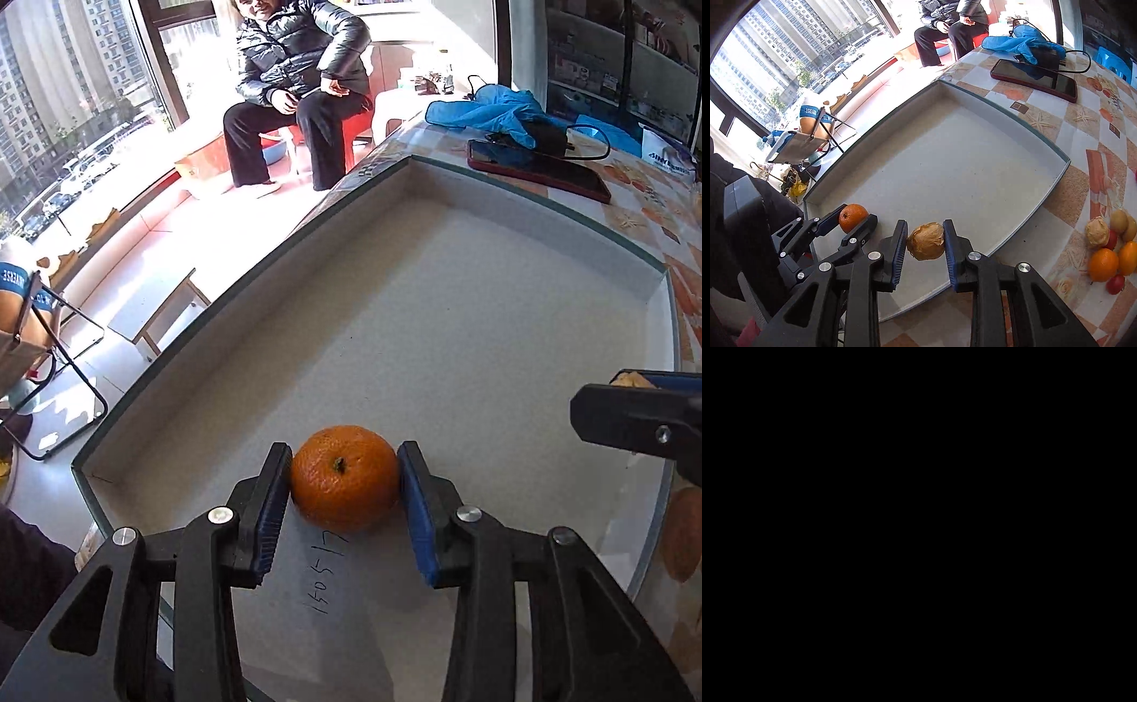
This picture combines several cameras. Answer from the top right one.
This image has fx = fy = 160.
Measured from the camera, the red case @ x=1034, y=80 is nineteen centimetres away.
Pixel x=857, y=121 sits one hundred thirty-nine centimetres from the camera.
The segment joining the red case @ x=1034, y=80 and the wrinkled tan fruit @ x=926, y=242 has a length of twenty-nine centimetres.
